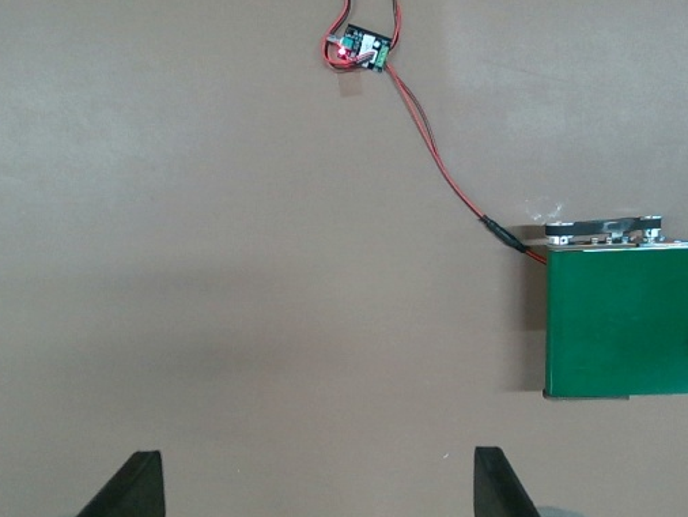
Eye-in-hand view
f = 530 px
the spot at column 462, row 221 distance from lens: 571 millimeters
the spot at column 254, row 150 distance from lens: 575 millimeters
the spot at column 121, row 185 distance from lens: 591 millimeters
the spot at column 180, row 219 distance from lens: 593 millimeters
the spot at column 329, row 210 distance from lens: 579 millimeters
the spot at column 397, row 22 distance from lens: 541 millimeters
